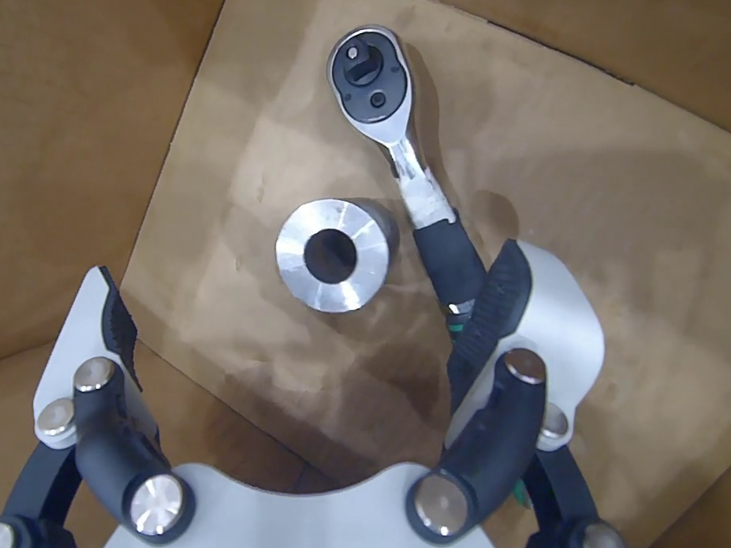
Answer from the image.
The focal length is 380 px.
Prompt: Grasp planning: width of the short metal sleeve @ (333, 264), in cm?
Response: 4 centimeters.

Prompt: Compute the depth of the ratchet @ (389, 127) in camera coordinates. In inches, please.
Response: 6 inches.

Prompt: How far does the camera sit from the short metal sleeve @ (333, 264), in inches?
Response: 5 inches.

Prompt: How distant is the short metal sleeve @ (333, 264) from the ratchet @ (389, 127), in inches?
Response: 2 inches.

